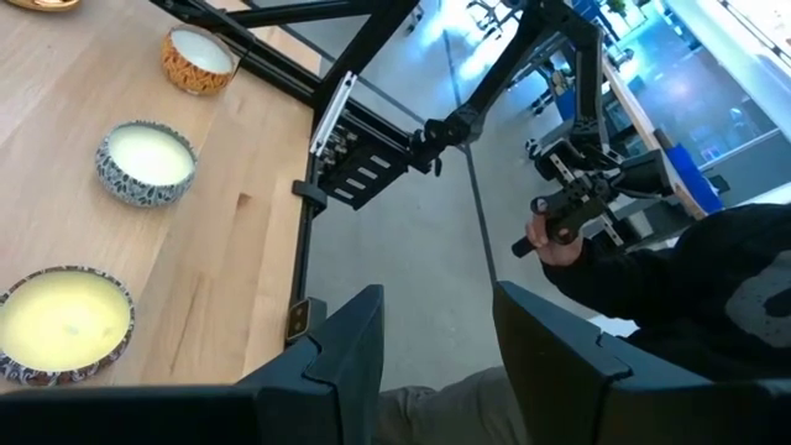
The forward offset of the patterned candle jar at (199, 63) from the gripper's fingertips along the tool axis is 0.296 m.
The left-right offset of the round white candle at (150, 153) with respect to the end effector is 0.193 m left.
The gripper's remaining advance to be level with the round white candle at (150, 153) is 0.194 m.
